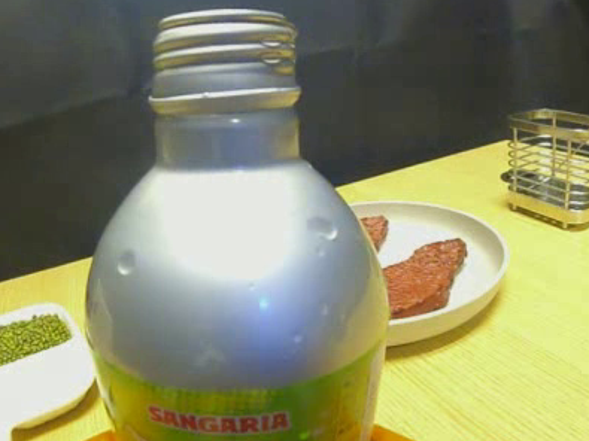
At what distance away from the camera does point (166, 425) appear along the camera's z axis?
0.267ft

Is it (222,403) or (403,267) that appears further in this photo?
(403,267)

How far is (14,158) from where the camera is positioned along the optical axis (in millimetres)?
460

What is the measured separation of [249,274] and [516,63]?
2.855ft

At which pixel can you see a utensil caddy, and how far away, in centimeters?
[558, 167], 43.9 centimeters

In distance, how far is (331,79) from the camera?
0.617m

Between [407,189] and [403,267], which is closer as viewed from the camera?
[403,267]

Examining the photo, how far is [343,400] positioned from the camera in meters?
0.088

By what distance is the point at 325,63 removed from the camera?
60.6 cm

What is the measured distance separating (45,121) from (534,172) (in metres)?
0.517

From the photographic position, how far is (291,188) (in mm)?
88

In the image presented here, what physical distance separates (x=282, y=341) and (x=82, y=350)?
0.267 metres

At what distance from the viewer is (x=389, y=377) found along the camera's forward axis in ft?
0.851

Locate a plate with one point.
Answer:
(479, 279)

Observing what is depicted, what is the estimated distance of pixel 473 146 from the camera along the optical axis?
2.500 ft

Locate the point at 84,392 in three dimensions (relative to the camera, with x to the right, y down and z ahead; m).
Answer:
(-0.125, 0.119, 0.257)

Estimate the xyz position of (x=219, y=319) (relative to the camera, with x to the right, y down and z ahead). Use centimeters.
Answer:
(-1.2, 1.8, 7.6)

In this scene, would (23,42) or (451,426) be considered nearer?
(451,426)

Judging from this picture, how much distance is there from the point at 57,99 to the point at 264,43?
1.543 ft

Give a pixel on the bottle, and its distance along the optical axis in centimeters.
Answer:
(236, 338), 7.6 centimeters
